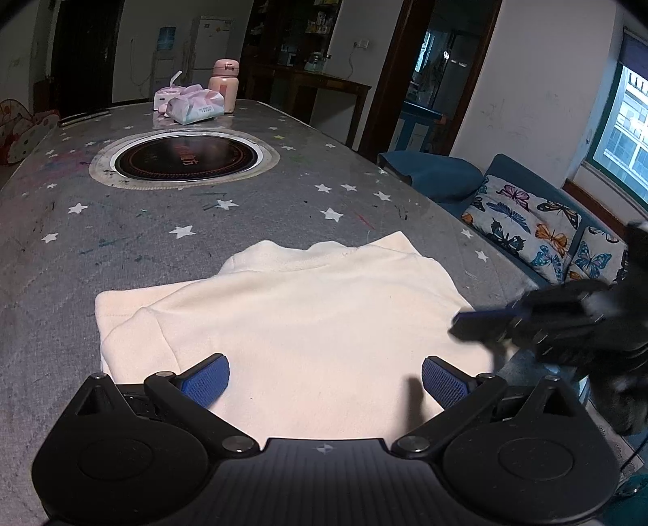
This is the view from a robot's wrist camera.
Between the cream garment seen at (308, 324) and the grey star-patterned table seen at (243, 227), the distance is 0.14 metres.
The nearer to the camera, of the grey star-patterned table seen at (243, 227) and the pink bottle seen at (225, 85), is the grey star-patterned table.
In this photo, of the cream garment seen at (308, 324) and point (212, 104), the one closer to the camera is the cream garment seen at (308, 324).
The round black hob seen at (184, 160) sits 0.39 metres from the camera.
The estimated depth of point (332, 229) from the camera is 0.31 metres.
